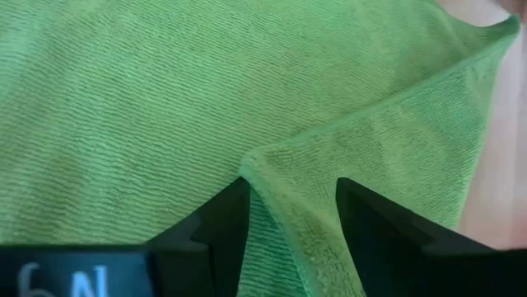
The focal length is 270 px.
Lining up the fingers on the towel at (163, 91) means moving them 57 mm to the left and 36 mm up.
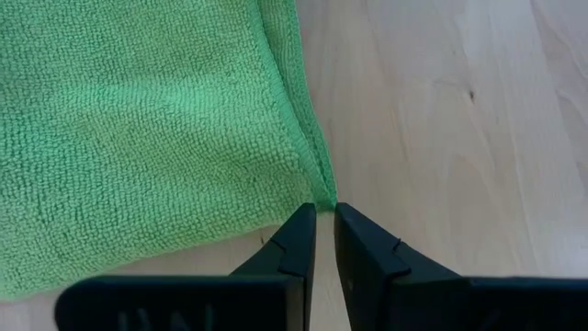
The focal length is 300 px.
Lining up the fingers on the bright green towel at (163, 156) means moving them 72 mm to the left and 13 mm up.
